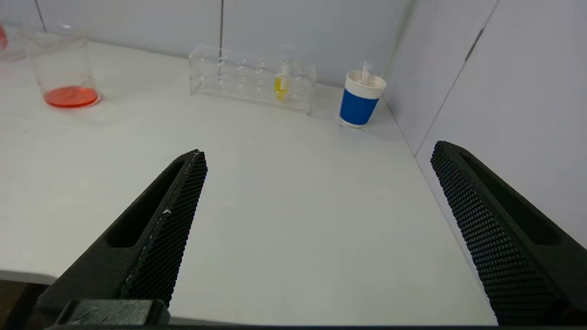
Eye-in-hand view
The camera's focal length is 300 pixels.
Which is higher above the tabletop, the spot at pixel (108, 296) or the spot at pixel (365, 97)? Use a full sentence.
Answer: The one that's higher is the spot at pixel (108, 296).
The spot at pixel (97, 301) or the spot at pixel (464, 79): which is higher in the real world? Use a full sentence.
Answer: The one that's higher is the spot at pixel (97, 301).
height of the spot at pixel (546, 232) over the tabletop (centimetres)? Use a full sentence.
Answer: The spot at pixel (546, 232) is 23.0 centimeters above the tabletop.
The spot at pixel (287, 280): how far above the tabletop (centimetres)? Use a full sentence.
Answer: Relative to the tabletop, the height of the spot at pixel (287, 280) is 0.0 centimeters.
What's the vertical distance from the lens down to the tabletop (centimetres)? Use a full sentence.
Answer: The camera is 28.0 centimeters above the tabletop.
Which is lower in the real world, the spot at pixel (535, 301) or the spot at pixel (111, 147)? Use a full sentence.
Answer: The one that's lower is the spot at pixel (111, 147).
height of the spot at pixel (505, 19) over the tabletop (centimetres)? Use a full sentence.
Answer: Relative to the tabletop, the height of the spot at pixel (505, 19) is 24.5 centimeters.
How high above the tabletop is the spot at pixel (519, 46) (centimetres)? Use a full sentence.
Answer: The spot at pixel (519, 46) is 22.6 centimeters above the tabletop.
